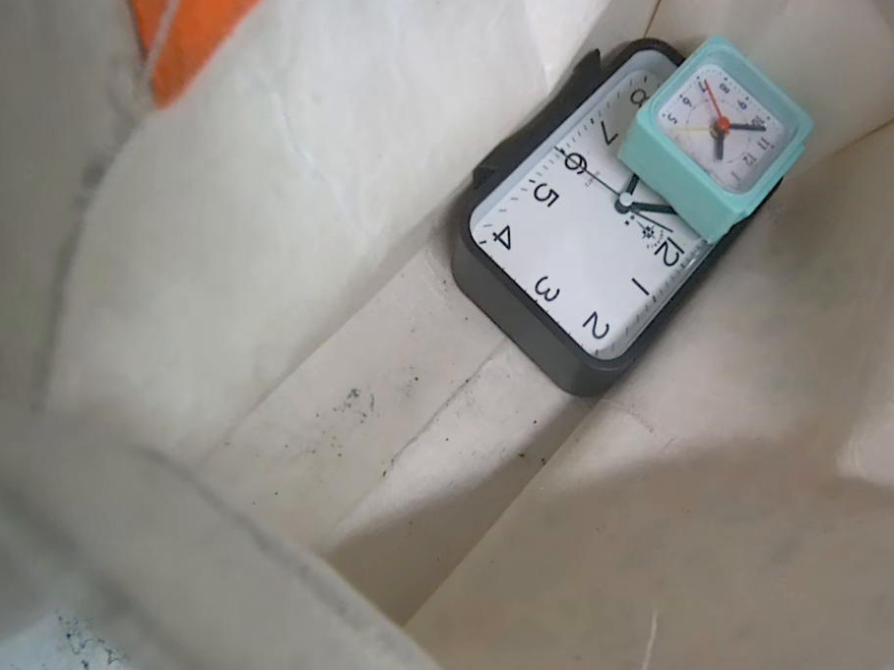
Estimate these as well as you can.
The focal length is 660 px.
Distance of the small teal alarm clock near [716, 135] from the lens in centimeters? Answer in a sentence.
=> Its depth is about 27.7 cm.
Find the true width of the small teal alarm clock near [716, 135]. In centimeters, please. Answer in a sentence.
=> That'd be about 6.1 cm.
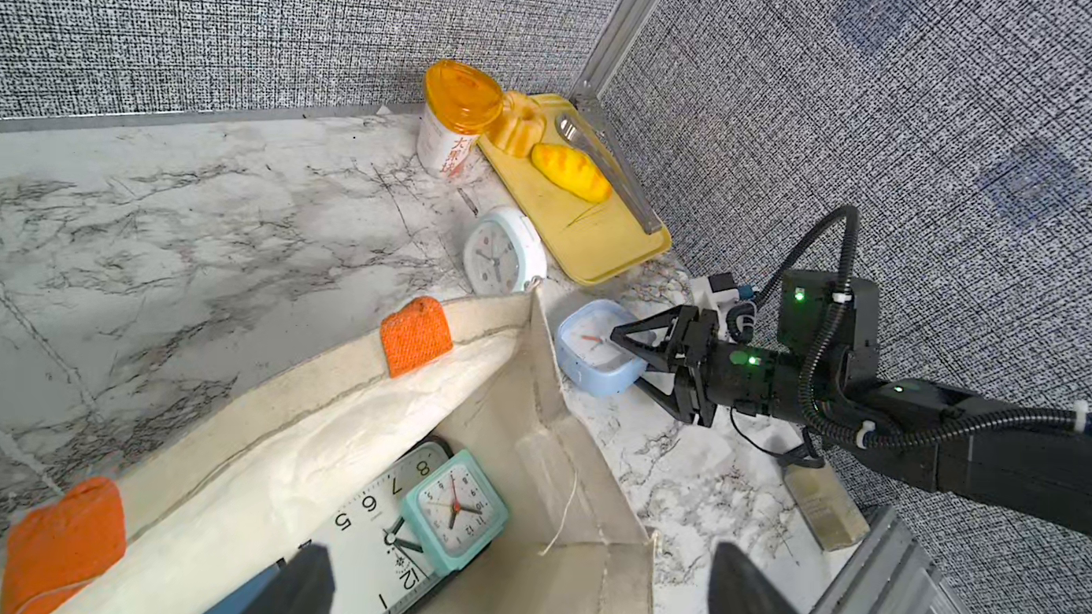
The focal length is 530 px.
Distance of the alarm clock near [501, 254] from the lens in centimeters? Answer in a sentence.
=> Its depth is about 53.6 cm.
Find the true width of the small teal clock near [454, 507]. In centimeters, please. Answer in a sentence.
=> That'd be about 6.3 cm.
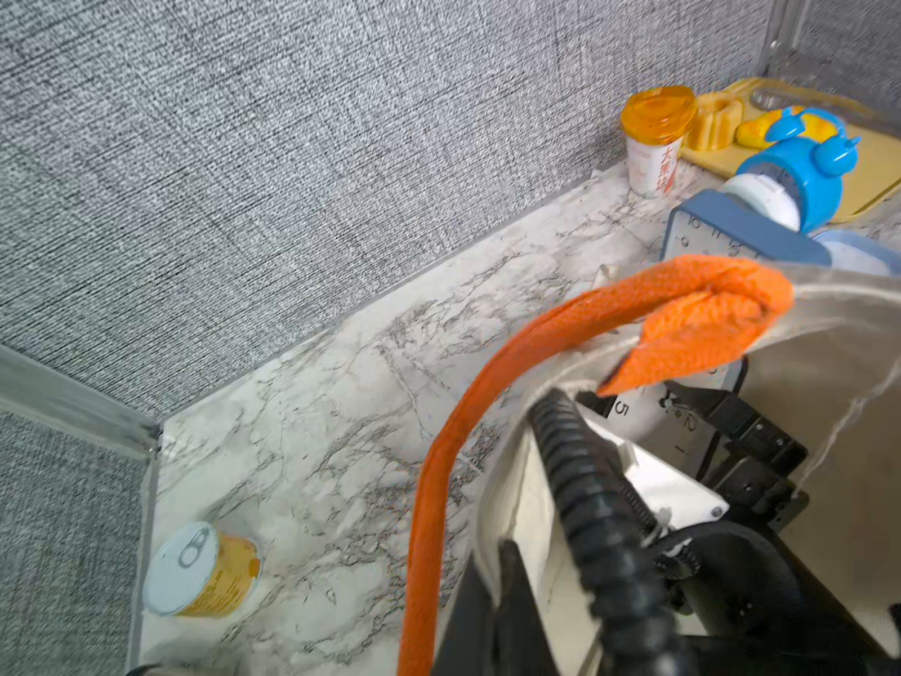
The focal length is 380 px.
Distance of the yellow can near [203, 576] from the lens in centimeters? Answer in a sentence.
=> Its depth is about 34.9 cm.
